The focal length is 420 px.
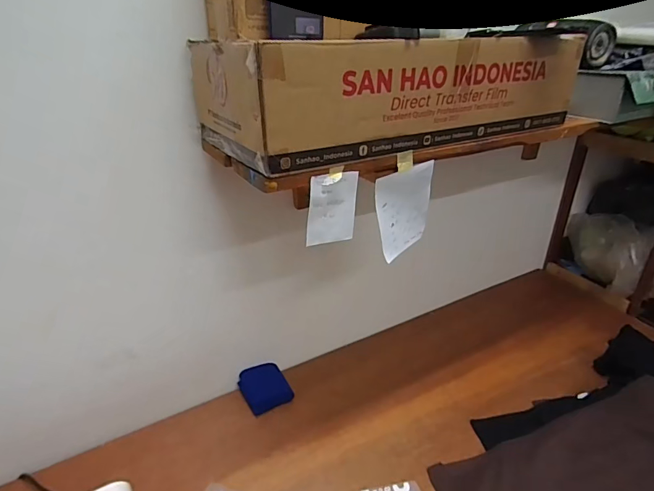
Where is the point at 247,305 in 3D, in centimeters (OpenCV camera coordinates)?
(-19.8, 14.9, 103.8)

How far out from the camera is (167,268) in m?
0.89

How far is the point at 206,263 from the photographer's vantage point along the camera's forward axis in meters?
0.94

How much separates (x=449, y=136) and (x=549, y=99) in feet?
0.82

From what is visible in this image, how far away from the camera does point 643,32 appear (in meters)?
0.84

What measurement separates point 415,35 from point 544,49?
282 mm

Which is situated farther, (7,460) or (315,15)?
(7,460)

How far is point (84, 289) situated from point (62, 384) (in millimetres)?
217

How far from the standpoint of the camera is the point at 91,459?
89.4 cm

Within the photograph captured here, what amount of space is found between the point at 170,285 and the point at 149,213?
0.18m

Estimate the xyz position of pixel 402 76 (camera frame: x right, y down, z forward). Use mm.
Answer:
(103, -232, 569)

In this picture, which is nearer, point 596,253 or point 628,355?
point 628,355

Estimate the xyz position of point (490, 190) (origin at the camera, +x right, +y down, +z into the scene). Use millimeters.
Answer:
(590, -200, 1499)

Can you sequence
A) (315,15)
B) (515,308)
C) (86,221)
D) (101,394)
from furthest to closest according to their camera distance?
(515,308), (101,394), (86,221), (315,15)

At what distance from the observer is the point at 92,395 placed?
877 millimetres

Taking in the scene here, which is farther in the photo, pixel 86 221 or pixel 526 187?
pixel 526 187

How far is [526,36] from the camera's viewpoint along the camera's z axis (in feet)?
2.18

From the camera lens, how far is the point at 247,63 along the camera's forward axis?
48.2 centimetres

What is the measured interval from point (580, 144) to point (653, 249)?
40.5cm

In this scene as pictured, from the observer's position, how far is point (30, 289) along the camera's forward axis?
0.70m

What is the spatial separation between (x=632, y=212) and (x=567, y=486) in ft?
3.45

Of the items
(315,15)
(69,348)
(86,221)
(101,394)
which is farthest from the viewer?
(101,394)

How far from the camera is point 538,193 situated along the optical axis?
150.5 cm
